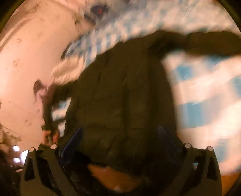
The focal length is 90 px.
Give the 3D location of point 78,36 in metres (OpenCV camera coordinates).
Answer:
(-0.487, -0.748, 0.820)

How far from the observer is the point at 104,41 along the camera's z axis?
0.723 metres

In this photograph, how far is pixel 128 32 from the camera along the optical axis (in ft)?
1.801

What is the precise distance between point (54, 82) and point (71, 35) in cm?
92.3

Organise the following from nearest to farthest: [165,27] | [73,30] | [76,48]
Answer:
[165,27] → [76,48] → [73,30]

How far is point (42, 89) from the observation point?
62.9 cm

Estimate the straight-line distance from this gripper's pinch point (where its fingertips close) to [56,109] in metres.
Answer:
0.836

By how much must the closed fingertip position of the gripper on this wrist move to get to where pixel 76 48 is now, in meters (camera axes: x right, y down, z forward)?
(-0.479, -0.602, 0.673)

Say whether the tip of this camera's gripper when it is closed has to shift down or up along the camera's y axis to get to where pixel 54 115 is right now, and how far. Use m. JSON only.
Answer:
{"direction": "down", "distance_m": 0.105}

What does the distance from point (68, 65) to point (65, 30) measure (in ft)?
3.000

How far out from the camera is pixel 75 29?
0.981m

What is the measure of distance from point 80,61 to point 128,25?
0.566 metres

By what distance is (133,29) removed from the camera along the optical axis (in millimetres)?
526

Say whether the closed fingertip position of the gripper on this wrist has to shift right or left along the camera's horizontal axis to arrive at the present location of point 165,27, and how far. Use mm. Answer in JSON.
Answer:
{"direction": "right", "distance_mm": 239}

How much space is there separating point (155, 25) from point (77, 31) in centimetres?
124.8

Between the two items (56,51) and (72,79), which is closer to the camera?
(72,79)

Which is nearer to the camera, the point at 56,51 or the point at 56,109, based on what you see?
the point at 56,109

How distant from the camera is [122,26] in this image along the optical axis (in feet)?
1.958

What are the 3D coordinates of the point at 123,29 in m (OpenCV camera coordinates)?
(0.022, -0.576, 0.602)

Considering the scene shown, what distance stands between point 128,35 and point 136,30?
2.67 inches

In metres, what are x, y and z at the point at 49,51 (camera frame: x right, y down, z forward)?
(-0.964, -0.671, 0.855)

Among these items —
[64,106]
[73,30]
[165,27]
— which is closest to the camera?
[165,27]

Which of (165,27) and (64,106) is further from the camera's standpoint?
(64,106)

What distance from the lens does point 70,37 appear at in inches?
41.61

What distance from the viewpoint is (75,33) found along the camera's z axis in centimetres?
105.0

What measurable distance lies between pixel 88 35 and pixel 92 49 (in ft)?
0.689

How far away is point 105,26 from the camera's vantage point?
26.96 inches
